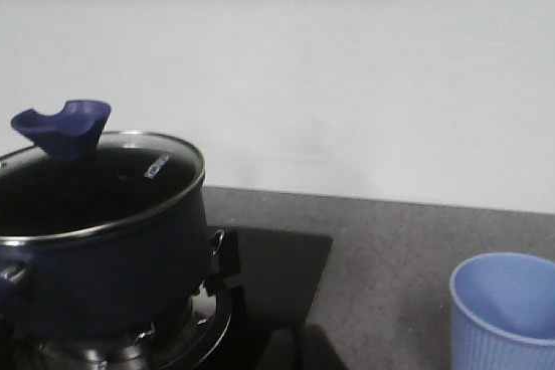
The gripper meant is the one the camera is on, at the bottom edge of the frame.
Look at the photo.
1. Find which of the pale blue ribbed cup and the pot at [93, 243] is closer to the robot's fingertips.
the pot
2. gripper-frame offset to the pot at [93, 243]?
4.7 inches left, 1.5 inches down, 6.9 inches forward
